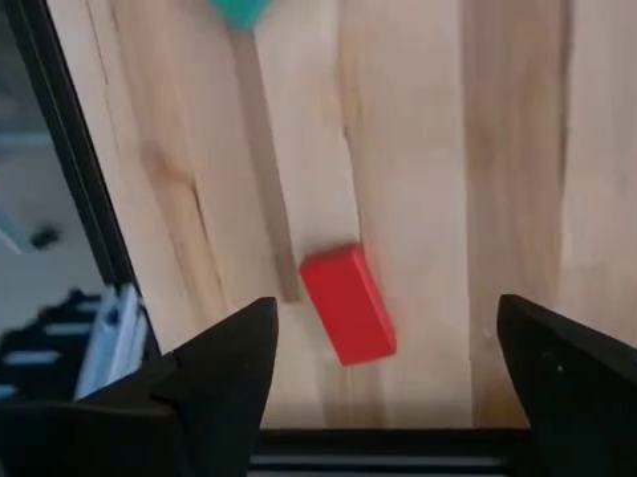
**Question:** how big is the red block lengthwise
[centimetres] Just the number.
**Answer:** 6.3

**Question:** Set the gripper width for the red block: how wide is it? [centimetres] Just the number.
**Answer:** 3.2

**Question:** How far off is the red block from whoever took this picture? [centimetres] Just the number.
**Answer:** 21.4

